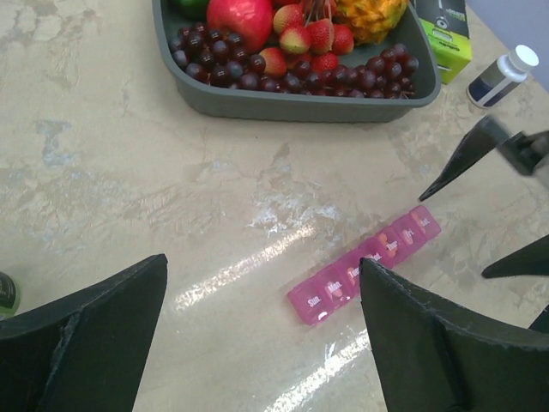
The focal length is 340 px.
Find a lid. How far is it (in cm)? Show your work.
Pixel: (523, 57)
Edges: (514, 49), (533, 67)
Apparent size = √((533 - 514)² + (67 - 49)²) = 26 px
Actual size ≈ 3.7 cm
Depth = focal length × actual size / apparent size = 340 × 3.7 / 26 = 48.4 cm
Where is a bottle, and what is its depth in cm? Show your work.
Pixel: (508, 72)
Edges: (492, 63), (513, 89)
Apparent size = √((513 - 492)² + (89 - 63)²) = 33 px
Actual size ≈ 4.8 cm
Depth = focal length × actual size / apparent size = 340 × 4.8 / 33 = 49.5 cm
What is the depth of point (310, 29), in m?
0.405
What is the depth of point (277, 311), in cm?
32.6
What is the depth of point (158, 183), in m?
0.344
